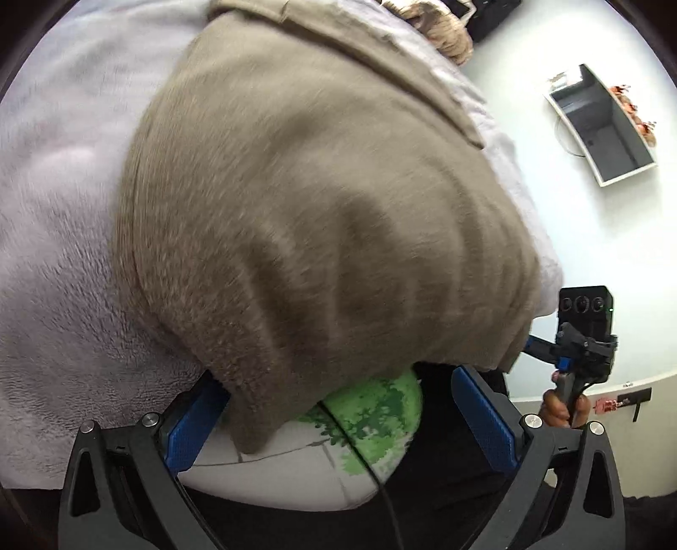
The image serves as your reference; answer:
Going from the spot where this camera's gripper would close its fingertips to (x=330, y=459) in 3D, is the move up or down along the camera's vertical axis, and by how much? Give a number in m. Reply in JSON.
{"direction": "down", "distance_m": 0.086}

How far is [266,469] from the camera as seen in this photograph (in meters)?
0.131

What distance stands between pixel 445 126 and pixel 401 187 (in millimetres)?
233

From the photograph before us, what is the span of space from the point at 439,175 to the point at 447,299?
82mm

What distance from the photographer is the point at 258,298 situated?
0.255 feet

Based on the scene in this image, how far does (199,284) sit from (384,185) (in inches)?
3.41

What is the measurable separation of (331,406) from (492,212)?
0.675 ft

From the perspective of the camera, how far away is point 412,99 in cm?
22.8

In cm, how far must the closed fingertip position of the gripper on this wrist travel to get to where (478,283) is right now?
10.0

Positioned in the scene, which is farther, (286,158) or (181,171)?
(286,158)

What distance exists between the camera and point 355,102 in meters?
0.144

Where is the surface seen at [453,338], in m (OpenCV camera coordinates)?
(0.073, 0.032, 0.157)

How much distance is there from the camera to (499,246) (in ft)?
0.571

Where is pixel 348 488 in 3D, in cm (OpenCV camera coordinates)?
(0.5, 15.2, 15.8)

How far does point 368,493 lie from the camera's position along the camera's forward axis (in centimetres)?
16.4

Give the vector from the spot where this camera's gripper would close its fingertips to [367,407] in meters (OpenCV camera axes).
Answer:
(0.022, 0.061, 0.067)

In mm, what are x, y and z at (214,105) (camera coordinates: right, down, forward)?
(-47, -69, 71)

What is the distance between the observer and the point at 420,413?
0.763 ft

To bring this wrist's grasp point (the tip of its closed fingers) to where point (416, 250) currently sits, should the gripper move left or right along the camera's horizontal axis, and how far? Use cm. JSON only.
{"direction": "right", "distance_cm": 3.3}

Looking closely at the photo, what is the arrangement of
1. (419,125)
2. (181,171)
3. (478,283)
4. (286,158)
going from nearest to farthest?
(181,171)
(286,158)
(478,283)
(419,125)

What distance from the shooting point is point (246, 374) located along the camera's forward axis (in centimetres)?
8.3

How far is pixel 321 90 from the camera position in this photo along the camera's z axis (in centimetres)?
12.0

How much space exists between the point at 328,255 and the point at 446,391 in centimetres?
24.2

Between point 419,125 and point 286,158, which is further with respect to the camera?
point 419,125

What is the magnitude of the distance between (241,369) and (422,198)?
0.374 ft

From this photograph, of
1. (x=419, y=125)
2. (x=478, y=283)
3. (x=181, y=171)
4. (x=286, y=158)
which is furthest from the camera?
(x=419, y=125)

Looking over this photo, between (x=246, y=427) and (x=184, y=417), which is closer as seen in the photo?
(x=184, y=417)
